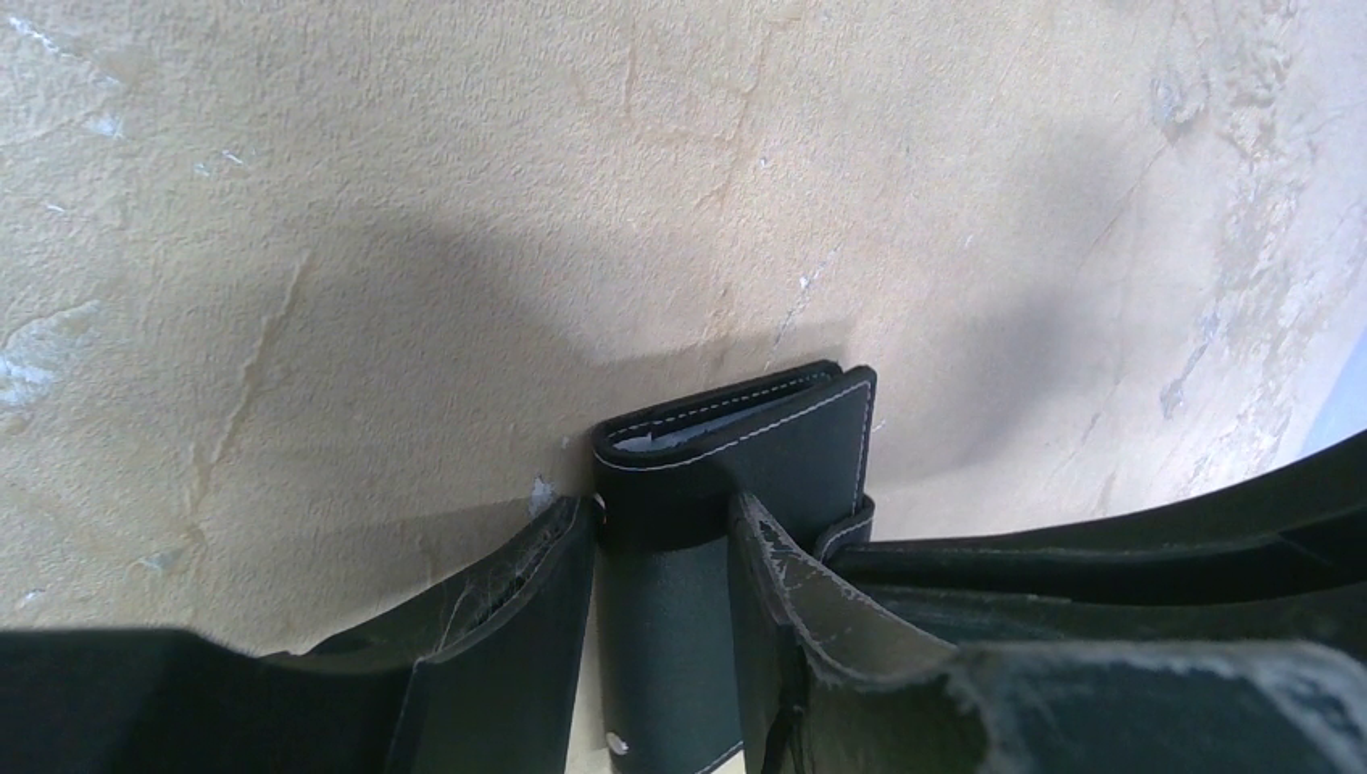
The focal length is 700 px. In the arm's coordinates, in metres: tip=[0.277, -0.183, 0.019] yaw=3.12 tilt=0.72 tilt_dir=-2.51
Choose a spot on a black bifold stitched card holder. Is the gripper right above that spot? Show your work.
Black bifold stitched card holder: at (766, 436)
Where the gripper would land: (657, 510)
Error right in the image ~ 0.025 m
Error up in the image ~ 0.014 m
Image right, in the arm's axes = (cos(yaw), sin(yaw)) = (cos(3.12), sin(3.12)) = (-1.000, 0.022)
Image up, in the arm's axes = (-sin(yaw), cos(yaw)) = (-0.022, -1.000)
Move = error right * image right + error up * image up = 0.025 * (-1.000, 0.022) + 0.014 * (-0.022, -1.000) = (-0.025, -0.013) m
New position = tip + move = (0.277, -0.183) + (-0.025, -0.013) = (0.252, -0.196) m
Distance to move = sqrt((-0.025)**2 + (-0.013)**2) = 0.028 m
Lined up (within 0.02 m)? 0.028 >= 0.02, so no
